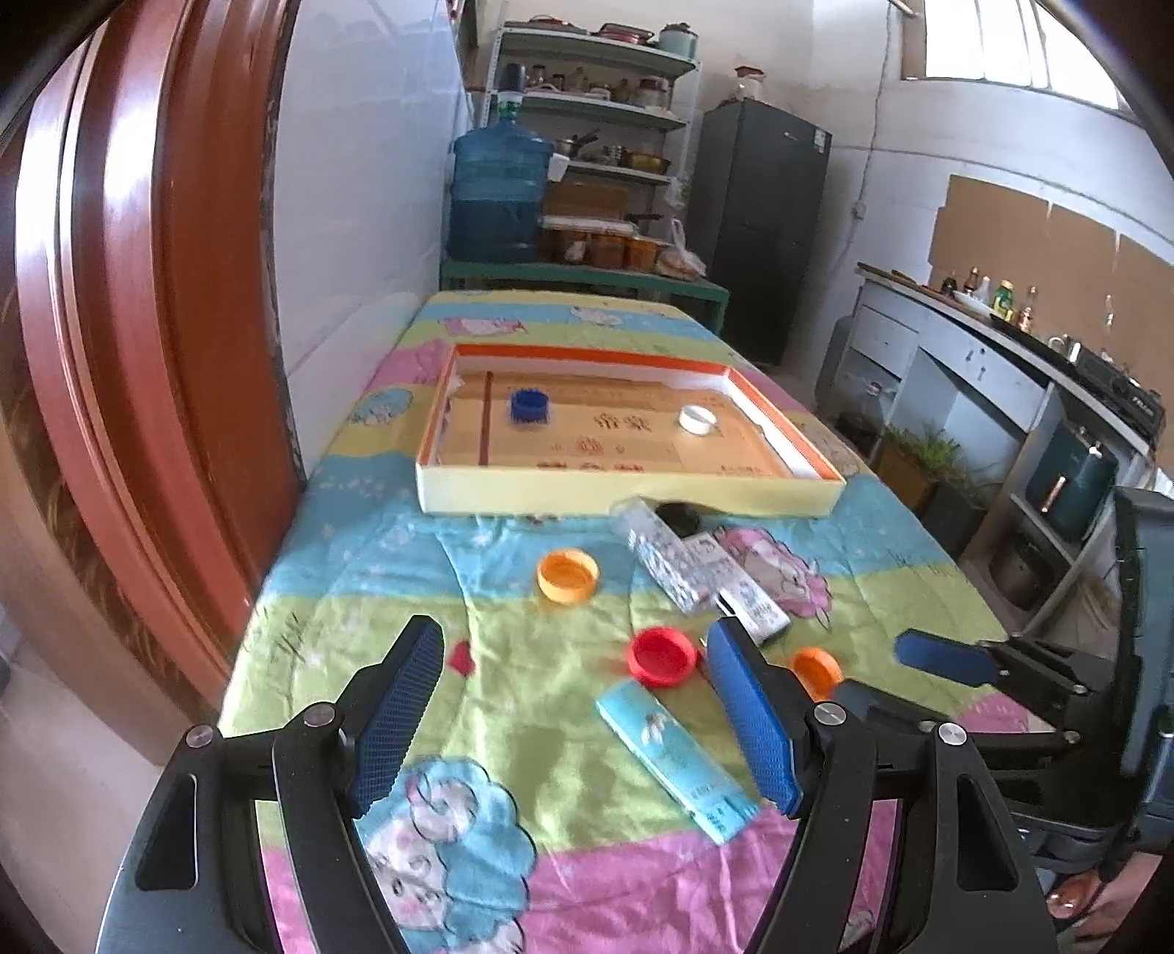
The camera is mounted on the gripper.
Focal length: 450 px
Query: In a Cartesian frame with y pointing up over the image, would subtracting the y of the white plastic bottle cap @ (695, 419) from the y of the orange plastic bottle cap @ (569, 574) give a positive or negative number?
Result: Negative.
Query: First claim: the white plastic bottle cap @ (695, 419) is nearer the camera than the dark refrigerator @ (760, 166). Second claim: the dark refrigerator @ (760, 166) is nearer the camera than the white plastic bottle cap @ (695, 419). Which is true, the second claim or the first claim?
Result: The first claim.
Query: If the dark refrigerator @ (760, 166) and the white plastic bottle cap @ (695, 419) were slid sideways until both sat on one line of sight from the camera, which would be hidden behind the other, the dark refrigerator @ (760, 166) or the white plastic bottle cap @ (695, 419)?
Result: The dark refrigerator.
